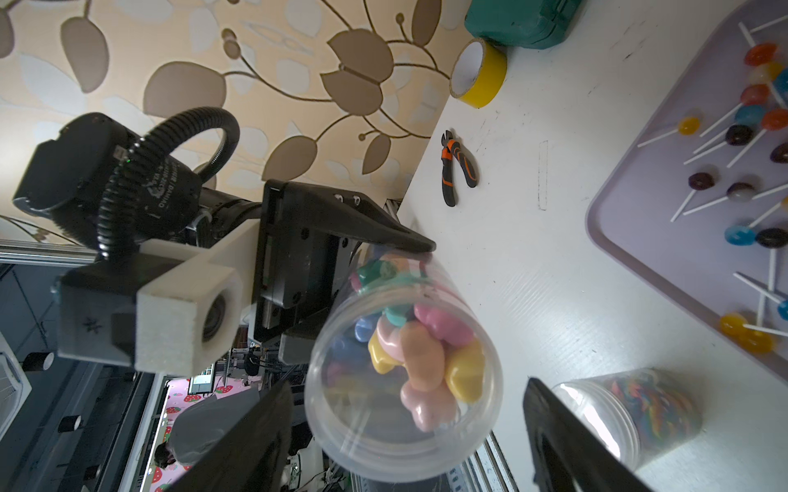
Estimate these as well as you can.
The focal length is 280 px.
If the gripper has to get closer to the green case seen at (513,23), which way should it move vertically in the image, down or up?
up
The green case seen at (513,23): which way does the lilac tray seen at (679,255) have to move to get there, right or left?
left
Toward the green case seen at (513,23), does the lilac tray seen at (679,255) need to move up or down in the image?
up
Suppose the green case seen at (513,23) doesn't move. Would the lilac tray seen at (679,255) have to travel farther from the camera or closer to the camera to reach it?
farther
